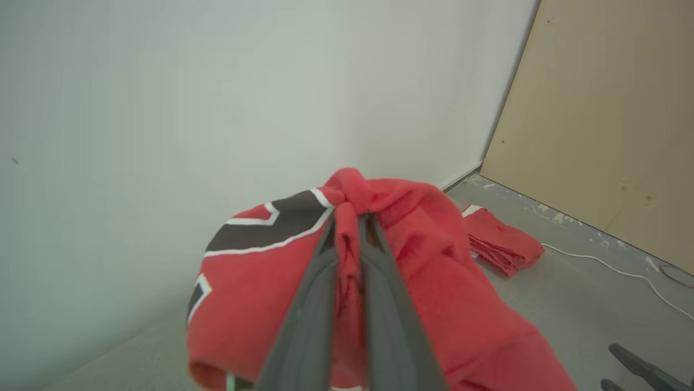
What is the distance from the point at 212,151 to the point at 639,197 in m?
1.365

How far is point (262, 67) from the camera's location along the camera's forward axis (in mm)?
451

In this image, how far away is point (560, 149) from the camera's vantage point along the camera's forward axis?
41.54 inches

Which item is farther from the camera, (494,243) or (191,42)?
(494,243)

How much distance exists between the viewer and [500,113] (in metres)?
1.235

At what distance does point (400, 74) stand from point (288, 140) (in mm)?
364

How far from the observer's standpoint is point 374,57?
0.607 m

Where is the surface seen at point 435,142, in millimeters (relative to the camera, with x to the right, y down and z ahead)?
(325, -235, 957)

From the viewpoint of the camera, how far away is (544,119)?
1058 mm

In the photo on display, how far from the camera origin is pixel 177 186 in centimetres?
43.8

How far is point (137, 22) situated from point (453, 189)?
1236 millimetres

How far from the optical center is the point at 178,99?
38.8 centimetres

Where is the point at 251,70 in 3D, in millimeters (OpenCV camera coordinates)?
(-161, -230, 440)

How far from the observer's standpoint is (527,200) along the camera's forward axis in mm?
1198

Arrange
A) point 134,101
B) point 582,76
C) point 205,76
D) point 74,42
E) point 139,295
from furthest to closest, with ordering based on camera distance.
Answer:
point 582,76 > point 139,295 > point 205,76 > point 134,101 > point 74,42

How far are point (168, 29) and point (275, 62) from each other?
165mm

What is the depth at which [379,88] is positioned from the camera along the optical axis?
0.657 metres

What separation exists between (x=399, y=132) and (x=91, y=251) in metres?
0.745

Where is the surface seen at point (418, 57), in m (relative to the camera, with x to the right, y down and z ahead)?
(0.193, -0.402, 0.700)

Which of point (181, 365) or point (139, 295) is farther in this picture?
point (139, 295)

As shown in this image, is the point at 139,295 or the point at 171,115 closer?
the point at 171,115

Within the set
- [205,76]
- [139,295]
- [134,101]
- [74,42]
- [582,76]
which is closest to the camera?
[74,42]

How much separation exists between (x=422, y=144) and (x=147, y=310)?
34.41 inches
